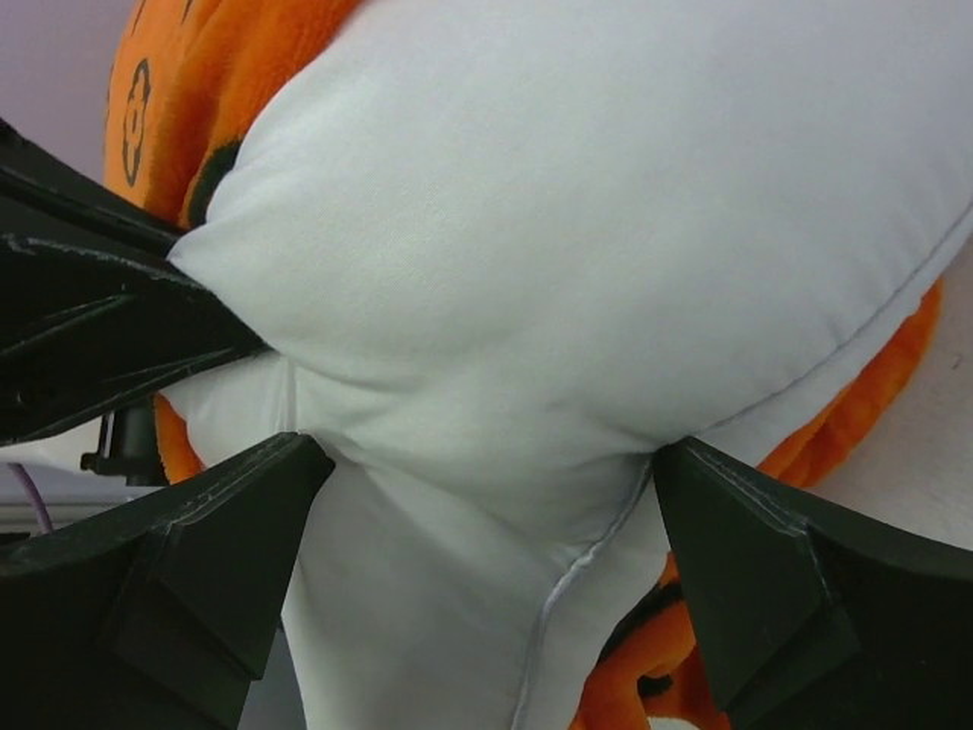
In the photo, does the point at (x=578, y=228) appear to the left of the hand?
No.

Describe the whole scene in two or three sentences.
Black gripper fingers are pressing into a soft, smooth white fabric item that fills most of the view, with a seam running down it. Bright orange plush material with black markings shows around its edges. Behind it are a pale surface and, at the left, a dark object and a thin purple cable.

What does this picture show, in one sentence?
A black gripper is pinching a soft white and orange plush item, seen up close.

How far past the fingertips, in the pointing direction, is the point at (x=578, y=228)? Reply in plain English.
Along where the gripper points, the separation between its tips and the point at (x=578, y=228) is 17 mm.

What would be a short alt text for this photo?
Gripper squeezing white and orange plush

